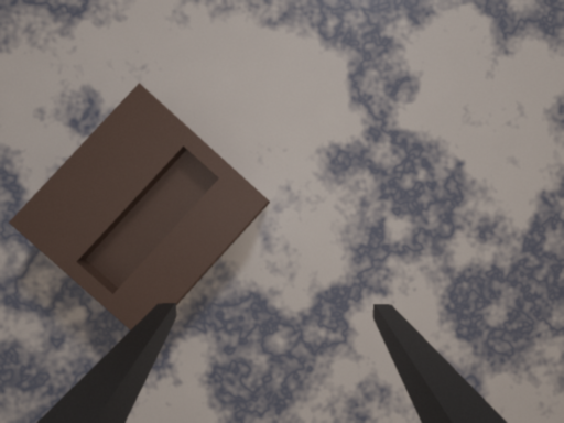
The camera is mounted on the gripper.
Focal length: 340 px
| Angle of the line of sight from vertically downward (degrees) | 2° |
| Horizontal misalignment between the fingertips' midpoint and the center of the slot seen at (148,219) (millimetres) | 51 mm |
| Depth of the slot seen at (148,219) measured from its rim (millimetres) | 6 mm |
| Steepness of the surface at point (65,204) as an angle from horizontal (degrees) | 0° |
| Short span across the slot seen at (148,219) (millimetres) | 18 mm |
